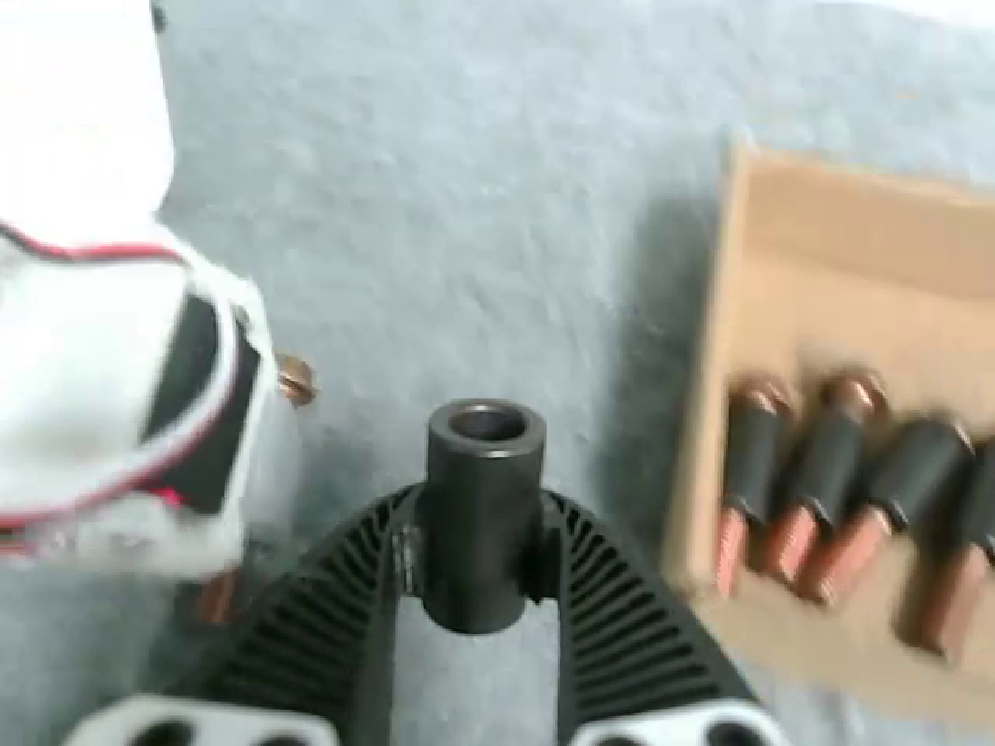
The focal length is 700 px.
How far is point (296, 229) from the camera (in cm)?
25.5
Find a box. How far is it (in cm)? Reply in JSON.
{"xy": [809, 233], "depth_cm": 24.7}
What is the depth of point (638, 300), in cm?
24.5
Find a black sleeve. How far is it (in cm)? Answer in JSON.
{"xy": [484, 504], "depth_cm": 10.6}
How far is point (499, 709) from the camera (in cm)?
16.6
